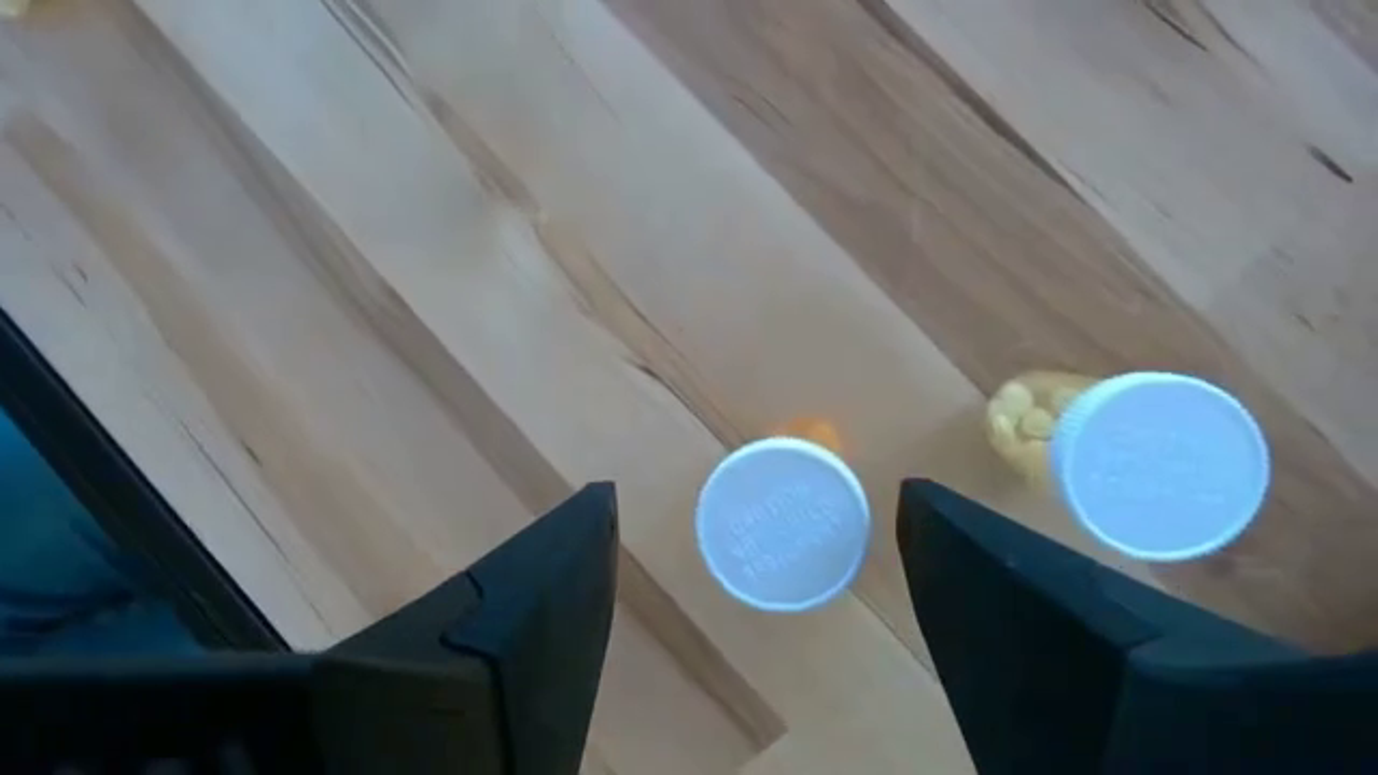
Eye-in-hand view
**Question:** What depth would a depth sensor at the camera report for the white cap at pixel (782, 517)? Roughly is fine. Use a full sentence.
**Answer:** The white cap at pixel (782, 517) appears at a camera distance of 4 inches.

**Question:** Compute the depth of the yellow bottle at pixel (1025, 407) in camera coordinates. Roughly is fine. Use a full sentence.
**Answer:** Measured from the camera, the yellow bottle at pixel (1025, 407) is 6 inches away.

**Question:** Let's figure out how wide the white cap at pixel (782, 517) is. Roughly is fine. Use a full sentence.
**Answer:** From the image, the width of the white cap at pixel (782, 517) is estimated at 1 inch.

